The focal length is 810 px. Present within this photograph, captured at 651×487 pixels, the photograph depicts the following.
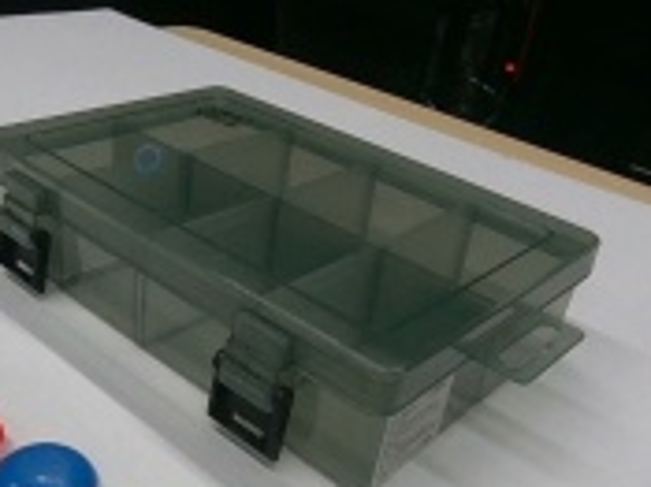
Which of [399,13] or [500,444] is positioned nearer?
[500,444]

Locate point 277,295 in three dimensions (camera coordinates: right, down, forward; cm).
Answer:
(-1.4, 1.5, 22.8)

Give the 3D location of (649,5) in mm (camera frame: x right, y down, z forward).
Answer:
(705, -519, 1863)

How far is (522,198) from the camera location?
1.467 ft

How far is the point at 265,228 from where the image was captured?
0.991 ft

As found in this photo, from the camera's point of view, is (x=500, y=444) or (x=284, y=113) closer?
(x=500, y=444)

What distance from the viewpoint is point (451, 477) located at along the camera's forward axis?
0.240 m

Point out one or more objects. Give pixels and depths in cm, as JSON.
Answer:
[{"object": "box", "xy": [280, 250], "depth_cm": 30.5}]

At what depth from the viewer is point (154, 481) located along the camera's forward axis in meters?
0.218

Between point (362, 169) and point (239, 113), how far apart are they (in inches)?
2.98

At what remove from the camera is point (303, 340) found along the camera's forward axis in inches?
8.57

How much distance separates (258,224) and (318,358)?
9.4cm

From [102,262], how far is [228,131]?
0.116 meters

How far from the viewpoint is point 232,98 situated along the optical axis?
0.384 m

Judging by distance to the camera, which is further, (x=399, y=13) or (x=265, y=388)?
(x=399, y=13)

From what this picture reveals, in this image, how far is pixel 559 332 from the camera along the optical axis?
10.19 inches

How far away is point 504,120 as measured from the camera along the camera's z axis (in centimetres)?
208.2

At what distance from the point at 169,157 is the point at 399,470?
0.155 m
